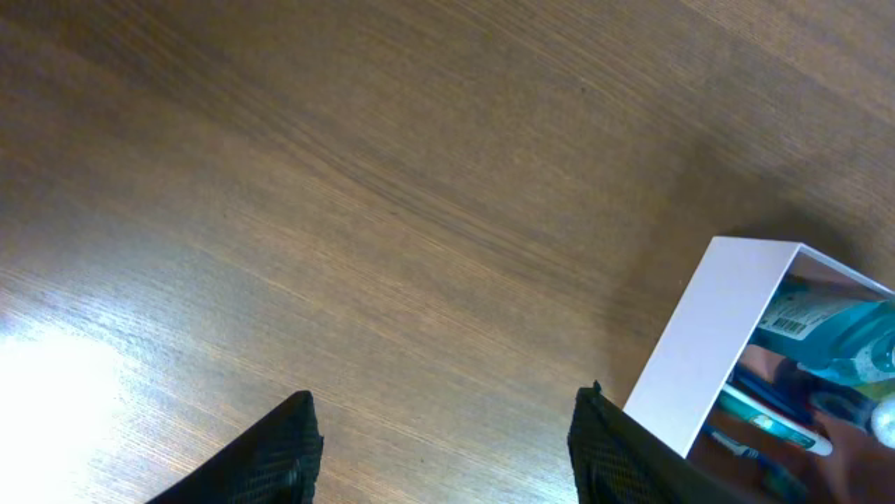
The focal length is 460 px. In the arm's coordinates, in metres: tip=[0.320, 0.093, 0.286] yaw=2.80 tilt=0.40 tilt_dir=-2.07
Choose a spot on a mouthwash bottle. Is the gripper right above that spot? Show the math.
Mouthwash bottle: pixel (825, 329)
Going straight down, the gripper lands at: (424, 271)
Offset right in the picture ≈ 0.274 m
Offset up in the picture ≈ -0.029 m
Picture right, in the arm's axes = (cos(yaw), sin(yaw)) = (cos(2.80), sin(2.80)) = (-0.942, 0.335)
Picture up, in the arm's axes = (-sin(yaw), cos(yaw)) = (-0.335, -0.942)
Move = offset right * picture right + offset up * picture up = 0.274 * (-0.942, 0.335) + (-0.029) * (-0.335, -0.942) = (-0.248, 0.119) m
Goal = tip + move = (0.320, 0.093) + (-0.248, 0.119) = (0.072, 0.212) m
Length of the move = sqrt((-0.248)^2 + 0.119^2) = 0.275 m
Lined up (within 0.02 m)? 0.275 >= 0.02, so no
